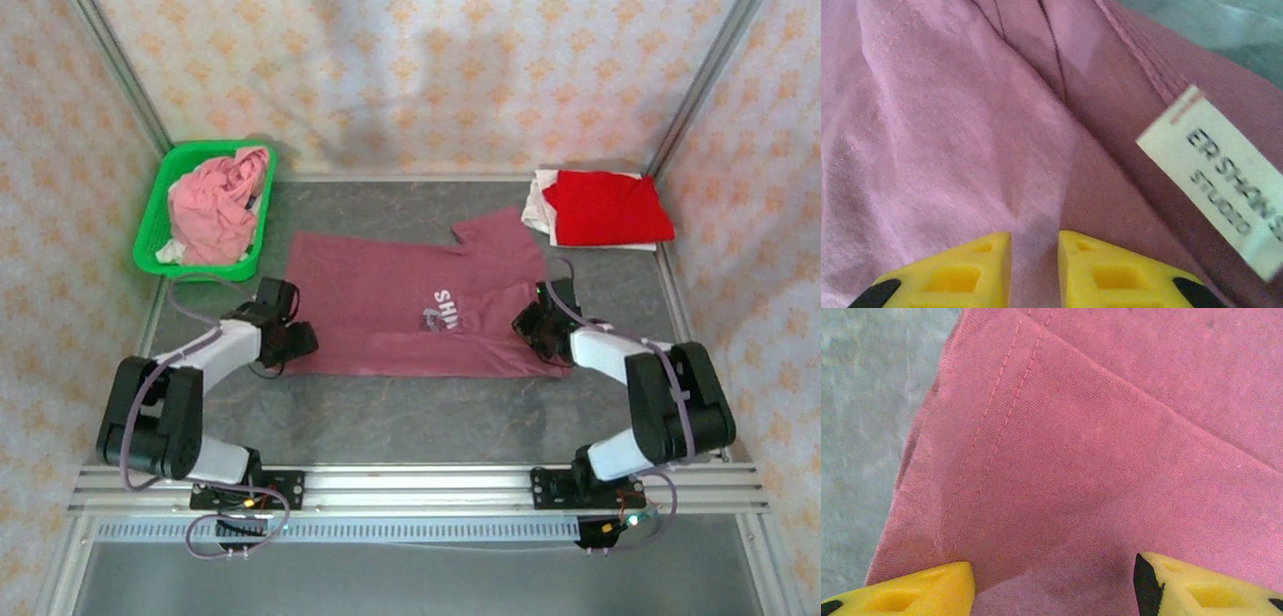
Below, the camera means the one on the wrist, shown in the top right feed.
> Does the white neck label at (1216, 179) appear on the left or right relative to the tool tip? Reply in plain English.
Relative to my fingers, the white neck label at (1216, 179) is on my right.
